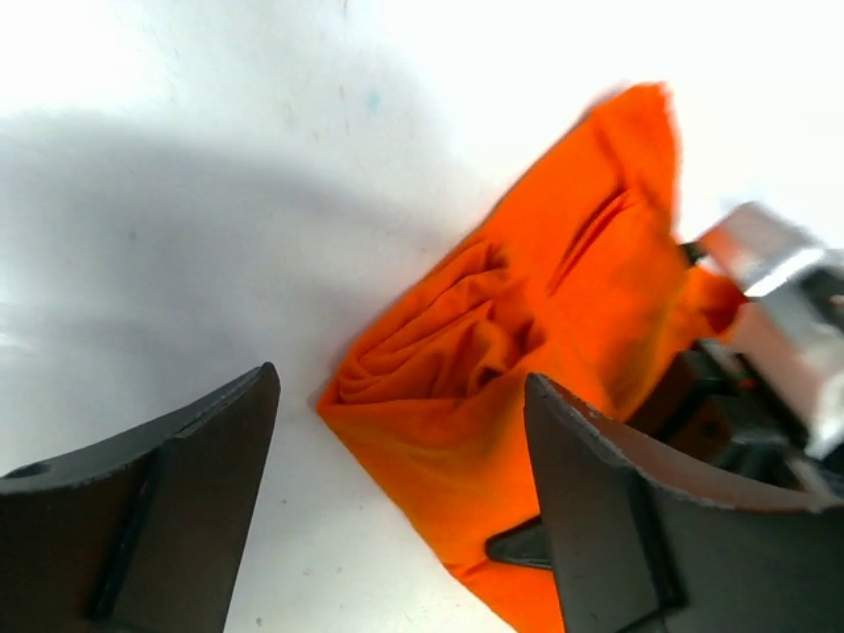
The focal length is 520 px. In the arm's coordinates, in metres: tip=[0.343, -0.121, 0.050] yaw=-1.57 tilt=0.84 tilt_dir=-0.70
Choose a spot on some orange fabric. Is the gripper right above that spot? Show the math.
Orange fabric: pixel (572, 289)
Going straight down, the gripper lands at: (339, 345)
Offset right in the picture ≈ 0.101 m
Offset up in the picture ≈ 0.011 m
Picture right, in the arm's axes = (cos(yaw), sin(yaw)) = (cos(-1.57), sin(-1.57)) = (0.001, -1.000)
Picture up, in the arm's axes = (-sin(yaw), cos(yaw)) = (1.000, 0.001)
Move = offset right × picture right + offset up × picture up = 0.101 × (0.001, -1.000) + 0.011 × (1.000, 0.001) = (0.011, -0.101) m
New position = tip + move = (0.343, -0.121) + (0.011, -0.101) = (0.354, -0.222) m
Length of the move = √(0.011² + (-0.101)²) = 0.102 m
Lined up (within 0.02 m)? 0.102 ≥ 0.02, so no
